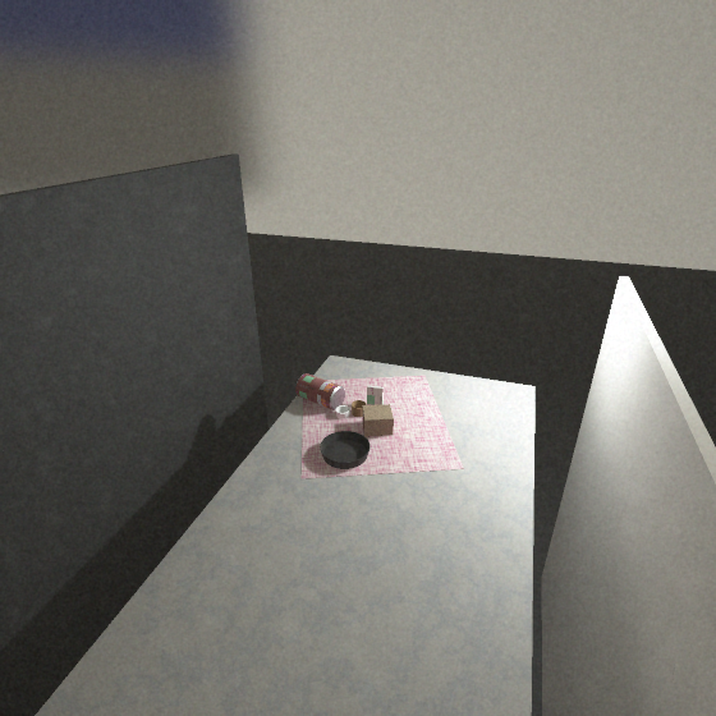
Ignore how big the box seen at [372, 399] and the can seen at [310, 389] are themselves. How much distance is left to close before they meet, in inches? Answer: 2.3 inches
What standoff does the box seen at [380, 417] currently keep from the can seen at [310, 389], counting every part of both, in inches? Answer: 3.2 inches
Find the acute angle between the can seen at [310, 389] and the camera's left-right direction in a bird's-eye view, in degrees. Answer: 35°
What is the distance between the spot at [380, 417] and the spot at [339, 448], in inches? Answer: 4.8 inches
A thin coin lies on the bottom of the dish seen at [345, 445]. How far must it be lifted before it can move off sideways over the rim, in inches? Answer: 0.8 inches
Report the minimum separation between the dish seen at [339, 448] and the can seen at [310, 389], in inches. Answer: 4.2 inches
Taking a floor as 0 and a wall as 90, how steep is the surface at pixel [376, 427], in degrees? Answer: 90°
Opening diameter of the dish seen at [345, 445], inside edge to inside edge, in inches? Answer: 4.3 inches
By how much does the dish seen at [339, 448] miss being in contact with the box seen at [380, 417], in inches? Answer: 0.9 inches
